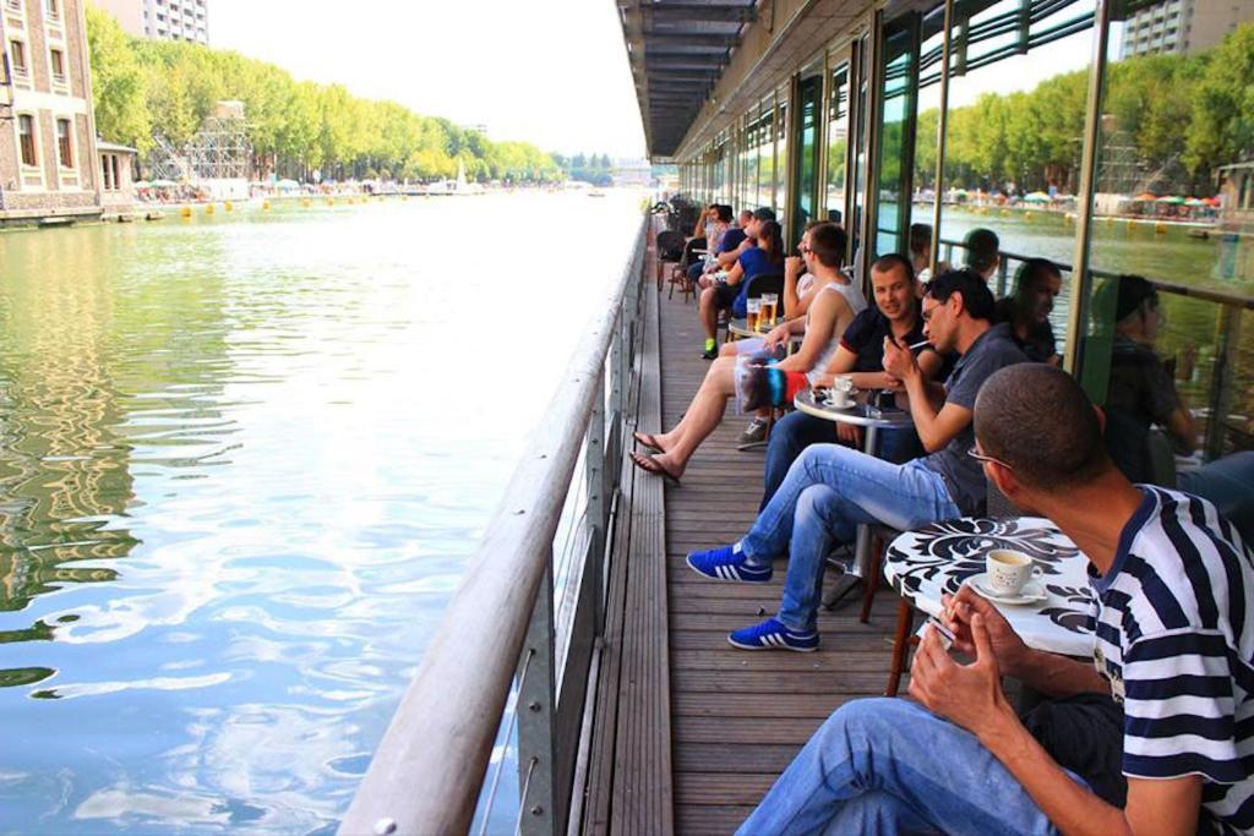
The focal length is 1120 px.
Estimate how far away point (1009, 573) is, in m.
2.22
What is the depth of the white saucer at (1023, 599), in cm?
223.6
